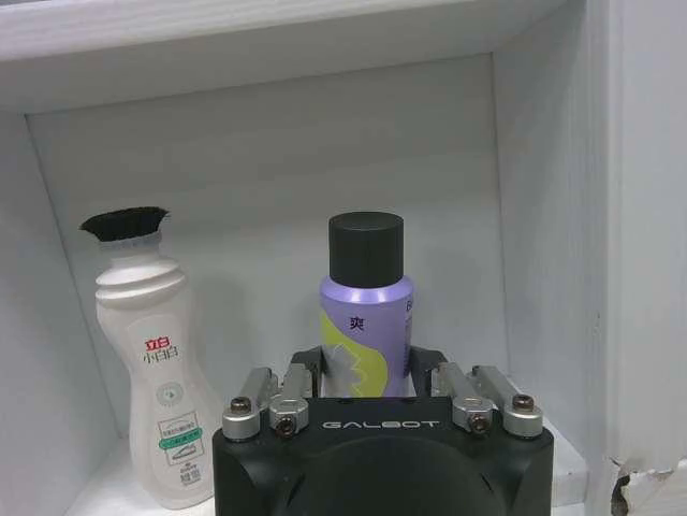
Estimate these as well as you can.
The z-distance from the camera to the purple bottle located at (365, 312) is 0.189 m.
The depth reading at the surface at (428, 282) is 0.276 m.
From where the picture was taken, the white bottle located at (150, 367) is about 0.195 m away.
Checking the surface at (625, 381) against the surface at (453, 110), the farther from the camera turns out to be the surface at (453, 110).
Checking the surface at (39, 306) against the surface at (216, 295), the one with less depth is the surface at (39, 306).
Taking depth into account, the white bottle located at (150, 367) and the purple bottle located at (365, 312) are 0.102 m apart.
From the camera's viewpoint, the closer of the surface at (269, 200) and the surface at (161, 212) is the surface at (161, 212).
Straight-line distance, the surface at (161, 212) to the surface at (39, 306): 0.094 m.
